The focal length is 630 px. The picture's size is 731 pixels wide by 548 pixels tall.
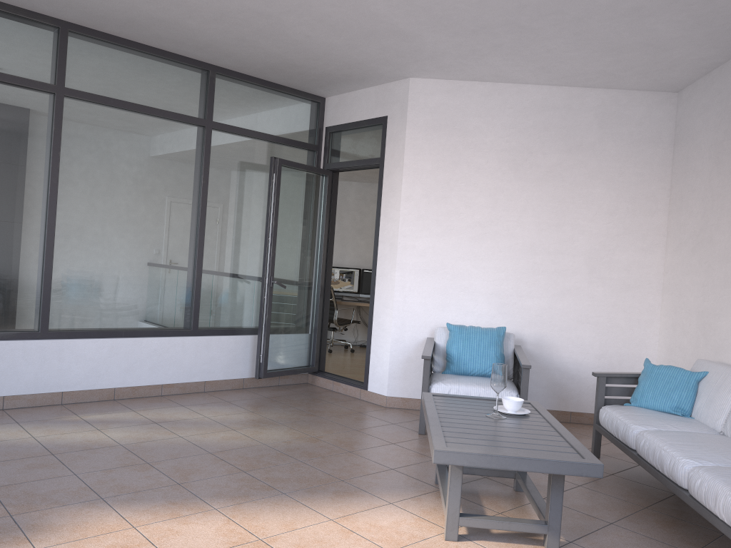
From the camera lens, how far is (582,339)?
18.0 feet

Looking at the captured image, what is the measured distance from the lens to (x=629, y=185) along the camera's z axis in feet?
17.9

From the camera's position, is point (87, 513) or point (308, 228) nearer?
point (87, 513)

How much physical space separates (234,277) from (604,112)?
3590mm

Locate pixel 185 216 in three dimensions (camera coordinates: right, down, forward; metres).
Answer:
(-1.57, -0.50, 5.50)

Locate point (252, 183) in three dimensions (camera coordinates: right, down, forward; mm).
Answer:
(-1060, -846, 5933)

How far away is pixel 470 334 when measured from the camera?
5106 mm

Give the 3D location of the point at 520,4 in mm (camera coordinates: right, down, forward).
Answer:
(950, -1657, 3893)

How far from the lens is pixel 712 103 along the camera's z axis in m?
4.78

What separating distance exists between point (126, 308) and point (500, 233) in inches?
127

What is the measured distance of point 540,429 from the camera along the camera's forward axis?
3187mm

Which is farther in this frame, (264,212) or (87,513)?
(264,212)

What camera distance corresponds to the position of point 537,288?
18.0 feet

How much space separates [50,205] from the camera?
475 cm

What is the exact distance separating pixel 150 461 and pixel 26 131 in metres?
2.64

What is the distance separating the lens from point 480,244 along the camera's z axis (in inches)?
217

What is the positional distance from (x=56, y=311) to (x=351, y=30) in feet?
10.0

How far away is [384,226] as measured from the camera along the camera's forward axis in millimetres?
5688

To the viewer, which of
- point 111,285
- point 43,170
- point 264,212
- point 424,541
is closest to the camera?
point 424,541

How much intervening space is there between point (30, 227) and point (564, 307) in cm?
432

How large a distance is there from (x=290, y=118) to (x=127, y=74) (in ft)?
5.27

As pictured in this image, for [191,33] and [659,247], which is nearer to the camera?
[191,33]

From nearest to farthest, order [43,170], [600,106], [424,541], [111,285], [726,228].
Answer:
[424,541], [726,228], [43,170], [111,285], [600,106]
